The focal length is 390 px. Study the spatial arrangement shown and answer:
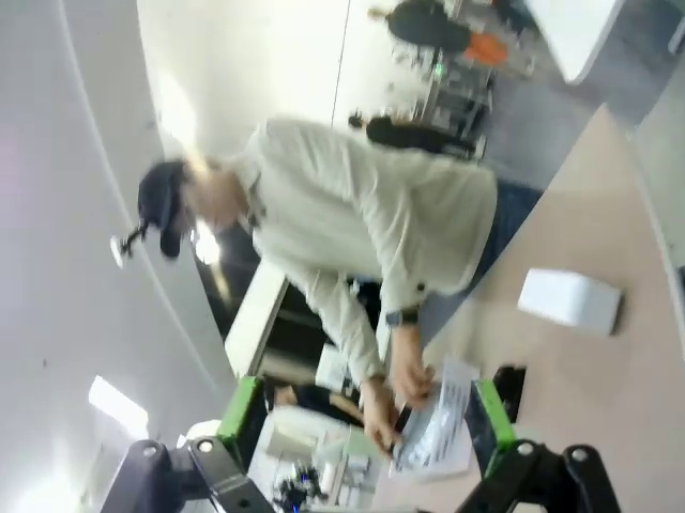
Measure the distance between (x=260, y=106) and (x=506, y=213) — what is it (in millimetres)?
3482

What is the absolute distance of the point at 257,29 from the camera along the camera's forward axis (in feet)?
9.962

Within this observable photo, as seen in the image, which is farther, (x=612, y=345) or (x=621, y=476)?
(x=612, y=345)

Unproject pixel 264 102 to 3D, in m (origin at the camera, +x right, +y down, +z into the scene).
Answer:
(-0.711, -1.701, 3.690)

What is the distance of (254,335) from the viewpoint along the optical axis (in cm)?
512.6

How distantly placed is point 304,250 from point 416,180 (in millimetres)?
343

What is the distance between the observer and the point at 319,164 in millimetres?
834

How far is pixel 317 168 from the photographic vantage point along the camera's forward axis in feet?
2.750

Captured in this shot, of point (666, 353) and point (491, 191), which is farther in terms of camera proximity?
point (491, 191)

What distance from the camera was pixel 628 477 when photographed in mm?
234

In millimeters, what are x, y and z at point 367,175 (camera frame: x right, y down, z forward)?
(69, -195, 797)

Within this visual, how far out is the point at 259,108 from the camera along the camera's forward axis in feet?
12.366

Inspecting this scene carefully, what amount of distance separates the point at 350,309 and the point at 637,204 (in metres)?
0.796

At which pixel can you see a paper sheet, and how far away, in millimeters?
[450,429], 620 millimeters

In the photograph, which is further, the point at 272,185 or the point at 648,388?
the point at 272,185

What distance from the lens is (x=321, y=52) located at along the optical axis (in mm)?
3152

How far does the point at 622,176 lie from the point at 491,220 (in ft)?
1.622

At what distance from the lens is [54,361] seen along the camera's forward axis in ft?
8.307
